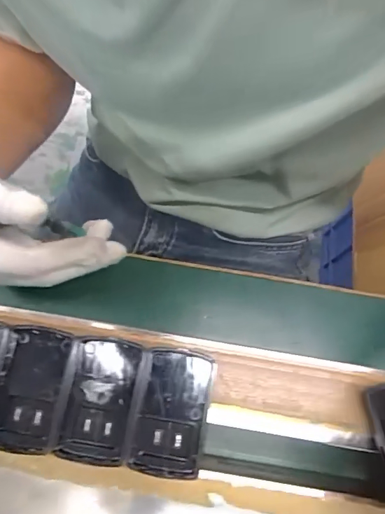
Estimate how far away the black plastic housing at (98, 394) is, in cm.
24.2
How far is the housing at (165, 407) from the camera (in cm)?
24.1
